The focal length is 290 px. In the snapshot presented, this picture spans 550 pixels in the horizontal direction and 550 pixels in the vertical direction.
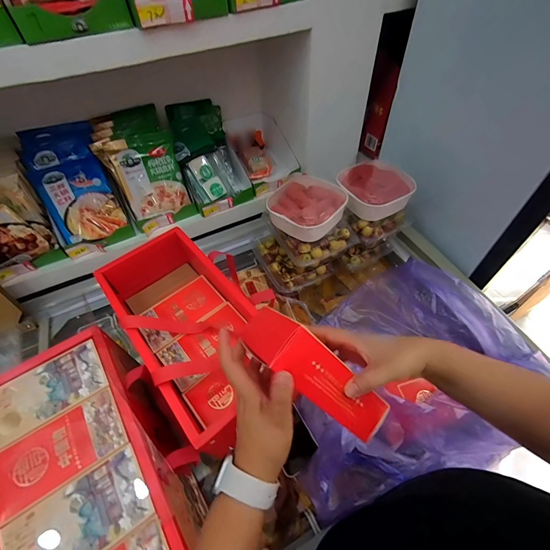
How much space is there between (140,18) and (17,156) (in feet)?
1.646

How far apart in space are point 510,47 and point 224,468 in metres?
0.827

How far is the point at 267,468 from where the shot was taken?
275 millimetres

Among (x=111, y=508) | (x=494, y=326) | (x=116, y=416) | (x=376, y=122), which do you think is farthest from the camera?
(x=376, y=122)

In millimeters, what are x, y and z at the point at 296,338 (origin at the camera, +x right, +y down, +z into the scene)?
(21, 60, 281)

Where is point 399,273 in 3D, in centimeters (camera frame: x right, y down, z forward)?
(31.7, -0.3, 74.5)

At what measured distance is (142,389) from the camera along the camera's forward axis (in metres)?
0.565

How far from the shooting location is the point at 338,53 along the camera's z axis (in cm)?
72.4

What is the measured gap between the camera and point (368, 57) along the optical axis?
2.489 feet

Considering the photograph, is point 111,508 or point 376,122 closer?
point 111,508

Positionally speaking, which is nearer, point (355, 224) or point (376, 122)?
point (355, 224)

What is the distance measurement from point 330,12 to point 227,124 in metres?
0.429

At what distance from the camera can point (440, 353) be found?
328mm

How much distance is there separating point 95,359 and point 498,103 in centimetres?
93.5

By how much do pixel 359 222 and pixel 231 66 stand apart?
24.18 inches

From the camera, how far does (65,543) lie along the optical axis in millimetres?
345

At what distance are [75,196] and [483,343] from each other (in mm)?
1073

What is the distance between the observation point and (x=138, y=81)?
0.801 meters

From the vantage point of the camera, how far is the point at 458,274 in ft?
2.603

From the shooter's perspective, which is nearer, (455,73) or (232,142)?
(455,73)

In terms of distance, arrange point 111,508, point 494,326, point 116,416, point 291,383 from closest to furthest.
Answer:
point 291,383 → point 111,508 → point 116,416 → point 494,326

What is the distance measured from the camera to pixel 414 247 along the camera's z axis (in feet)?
2.848

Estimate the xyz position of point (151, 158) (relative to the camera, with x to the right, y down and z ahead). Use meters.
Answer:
(-0.335, -0.316, 0.794)
